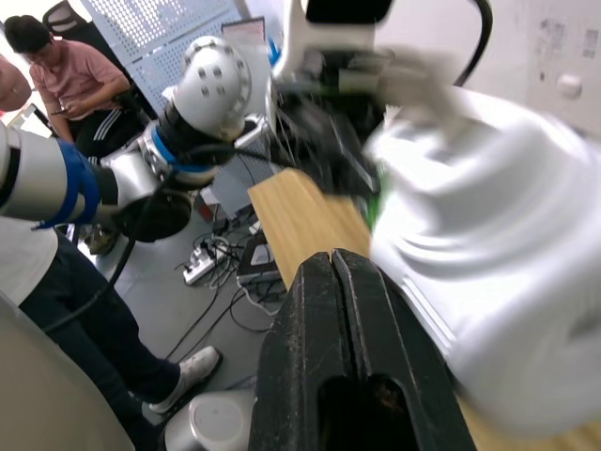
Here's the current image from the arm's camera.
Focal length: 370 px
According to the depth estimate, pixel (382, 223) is 8.9cm from the camera.
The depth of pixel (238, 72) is 25.3cm.
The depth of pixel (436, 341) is 6.5cm.
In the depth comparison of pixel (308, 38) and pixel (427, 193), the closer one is pixel (427, 193).
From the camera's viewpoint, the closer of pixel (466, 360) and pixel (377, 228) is pixel (466, 360).
